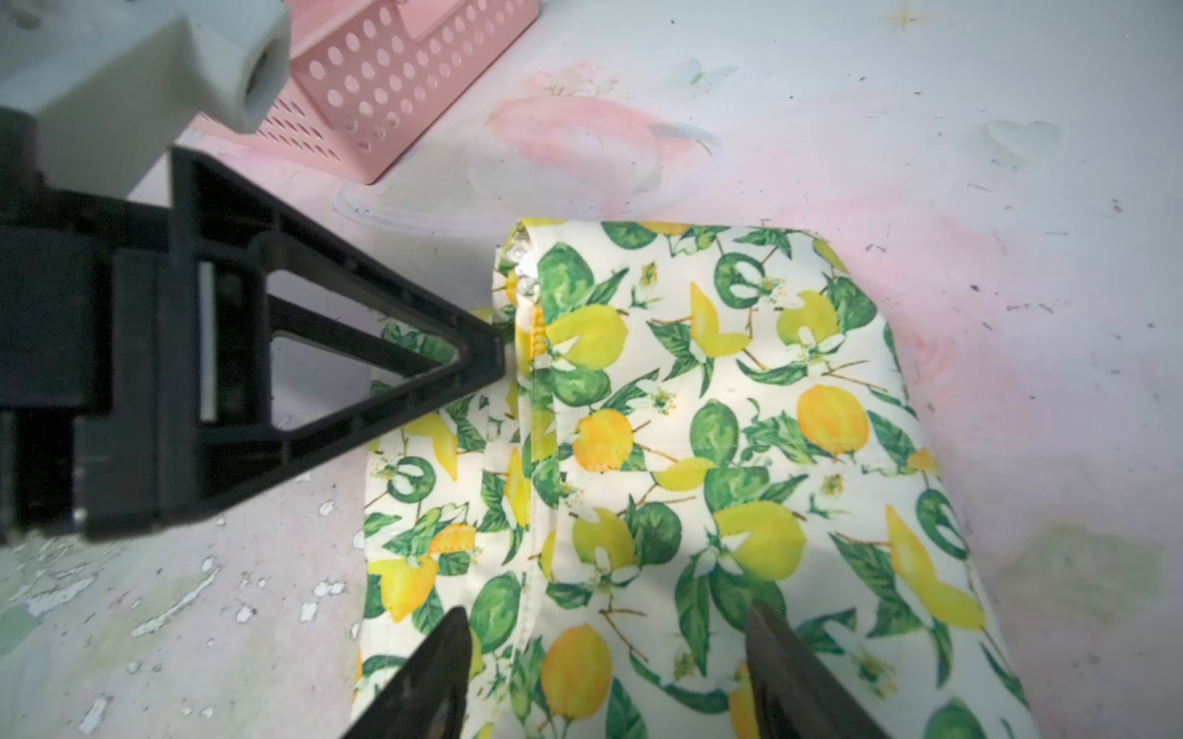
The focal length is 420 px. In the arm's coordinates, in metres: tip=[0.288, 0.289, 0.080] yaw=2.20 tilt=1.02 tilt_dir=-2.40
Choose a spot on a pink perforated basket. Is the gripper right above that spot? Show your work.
Pink perforated basket: pixel (376, 80)
Spot straight below the gripper: (616, 630)
Offset right in the picture ≈ -0.151 m
Offset up in the picture ≈ 0.300 m
Picture right, in the arm's axes = (cos(yaw), sin(yaw)) = (cos(2.20), sin(2.20)) = (-0.589, 0.808)
Picture up, in the arm's axes = (-sin(yaw), cos(yaw)) = (-0.808, -0.589)
Move = offset right × picture right + offset up × picture up = -0.151 × (-0.589, 0.808) + 0.300 × (-0.808, -0.589) = (-0.153, -0.299) m
Goal = tip + move = (0.288, 0.289) + (-0.153, -0.299) = (0.135, -0.010) m
Length of the move = √((-0.153)² + (-0.299)²) = 0.336 m
Lined up (within 0.02 m)? 0.336 ≥ 0.02, so no
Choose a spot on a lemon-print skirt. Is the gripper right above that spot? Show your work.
Lemon-print skirt: pixel (692, 465)
Spot straight below the gripper: (616, 630)
Offset right in the picture ≈ 0.027 m
Offset up in the picture ≈ 0.045 m
Picture right, in the arm's axes = (cos(yaw), sin(yaw)) = (cos(2.20), sin(2.20)) = (-0.589, 0.808)
Picture up, in the arm's axes = (-sin(yaw), cos(yaw)) = (-0.808, -0.589)
Move = offset right × picture right + offset up × picture up = 0.027 × (-0.589, 0.808) + 0.045 × (-0.808, -0.589) = (-0.052, -0.005) m
Goal = tip + move = (0.288, 0.289) + (-0.052, -0.005) = (0.236, 0.284) m
Length of the move = √((-0.052)² + (-0.005)²) = 0.052 m
Lined up (within 0.02 m)? 0.052 ≥ 0.02, so no
